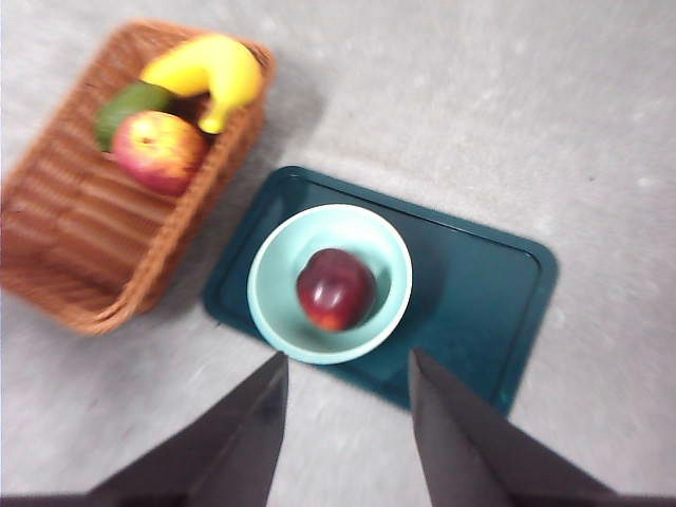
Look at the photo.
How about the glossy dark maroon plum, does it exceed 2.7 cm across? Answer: yep
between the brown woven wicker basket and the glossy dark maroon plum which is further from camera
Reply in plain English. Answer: The brown woven wicker basket is the farther one.
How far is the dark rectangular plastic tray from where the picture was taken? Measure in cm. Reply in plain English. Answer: It's roughly 37.1 cm from the lens.
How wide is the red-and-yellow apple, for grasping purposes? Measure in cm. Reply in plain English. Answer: About 7.5 cm.
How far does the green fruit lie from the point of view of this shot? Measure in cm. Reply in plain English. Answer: About 43.1 cm from the camera.
